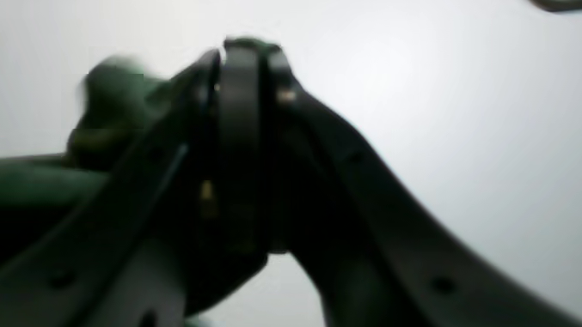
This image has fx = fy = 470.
Range to point (363, 193)? (in mm)

about 74 millimetres

What is the distance between the camera and point (538, 67)? (in mm)

about 305 millimetres

Need depth of point (4, 39) from the camera. (in mm)

about 226 millimetres

